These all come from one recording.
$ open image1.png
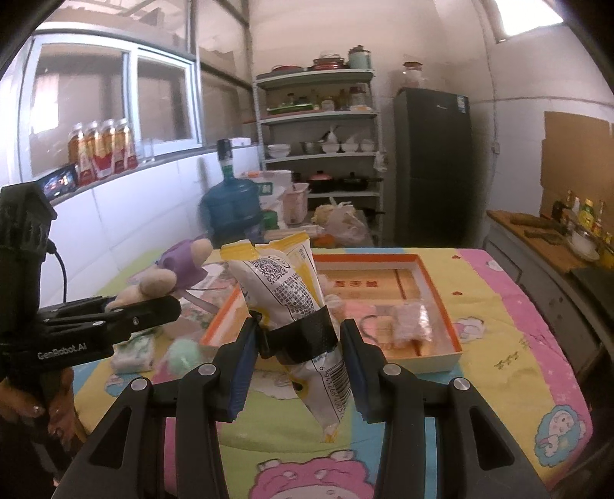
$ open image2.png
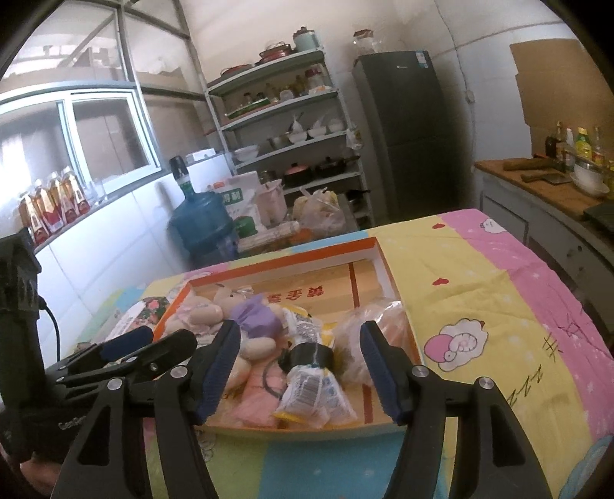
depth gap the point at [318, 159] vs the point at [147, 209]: 108 cm
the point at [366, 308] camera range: 17 cm
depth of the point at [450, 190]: 154 cm
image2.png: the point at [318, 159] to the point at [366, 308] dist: 197 cm
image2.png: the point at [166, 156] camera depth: 127 cm
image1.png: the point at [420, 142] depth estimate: 143 cm
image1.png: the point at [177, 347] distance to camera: 23 cm
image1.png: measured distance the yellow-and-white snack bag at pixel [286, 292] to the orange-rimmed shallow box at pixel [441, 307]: 25 cm
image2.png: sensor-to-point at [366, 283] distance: 27 cm
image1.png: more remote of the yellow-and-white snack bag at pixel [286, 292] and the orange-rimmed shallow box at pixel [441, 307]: The orange-rimmed shallow box
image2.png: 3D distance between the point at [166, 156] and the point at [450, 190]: 208 cm
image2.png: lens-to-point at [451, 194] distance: 155 cm
